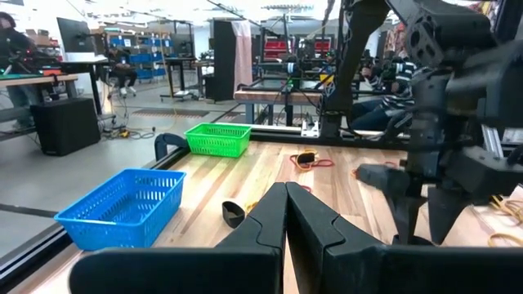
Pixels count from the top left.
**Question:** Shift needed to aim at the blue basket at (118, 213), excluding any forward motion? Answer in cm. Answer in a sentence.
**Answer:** The horizontal and vertical correction to target the blue basket at (118, 213) is 24 cm to the left and 18 cm down.

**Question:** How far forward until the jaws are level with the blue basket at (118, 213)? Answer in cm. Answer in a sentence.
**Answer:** The forward distance from the fingertips along the gripper's pointing direction to the blue basket at (118, 213) is 26 cm.

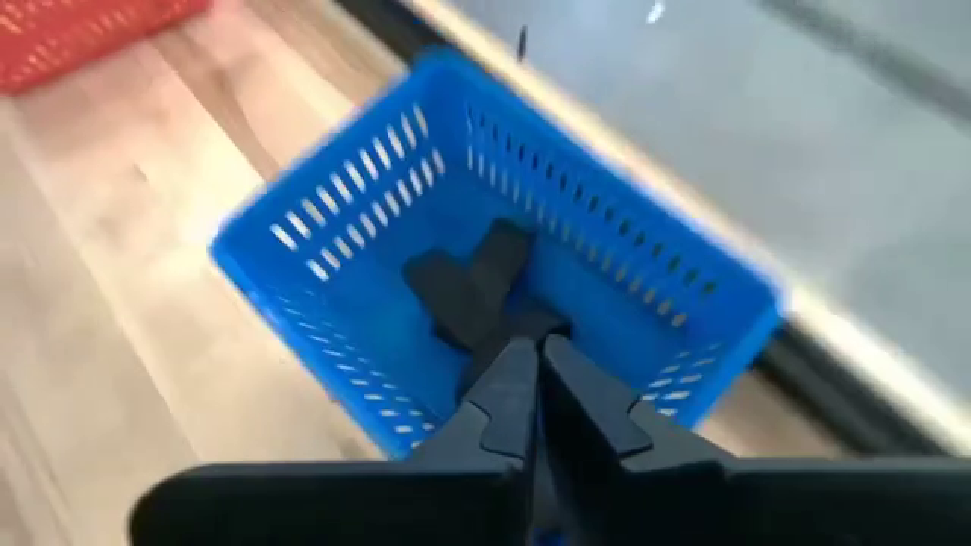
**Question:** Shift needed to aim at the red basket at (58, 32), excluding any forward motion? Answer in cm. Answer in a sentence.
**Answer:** The horizontal and vertical correction to target the red basket at (58, 32) is 24 cm to the left and 8 cm up.

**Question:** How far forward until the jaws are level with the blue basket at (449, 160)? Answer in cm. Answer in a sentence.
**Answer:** The forward distance from the fingertips along the gripper's pointing direction to the blue basket at (449, 160) is 13 cm.

